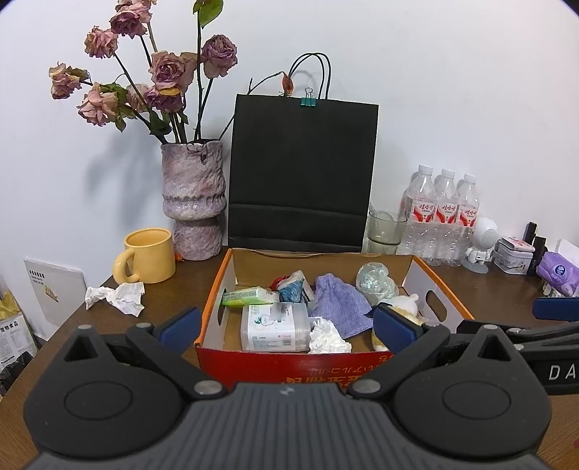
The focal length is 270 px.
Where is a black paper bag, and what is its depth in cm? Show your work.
Location: (300, 174)
Endpoints: (230, 169), (371, 181)
Apparent size = sqrt((371 - 230)**2 + (181 - 169)**2) = 142 px
Real size ~ 24.9 cm
Distance from the camera = focal length * real size / apparent size = 270 * 24.9 / 142 = 47.3 cm
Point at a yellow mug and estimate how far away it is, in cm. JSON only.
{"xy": [148, 255], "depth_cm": 42.5}
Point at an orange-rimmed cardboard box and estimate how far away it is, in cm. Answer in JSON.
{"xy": [214, 289], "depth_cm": 32.2}
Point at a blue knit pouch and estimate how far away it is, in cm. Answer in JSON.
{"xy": [338, 302], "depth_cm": 39.8}
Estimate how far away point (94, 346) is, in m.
0.066
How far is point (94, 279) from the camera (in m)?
0.723
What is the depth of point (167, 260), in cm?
45.8
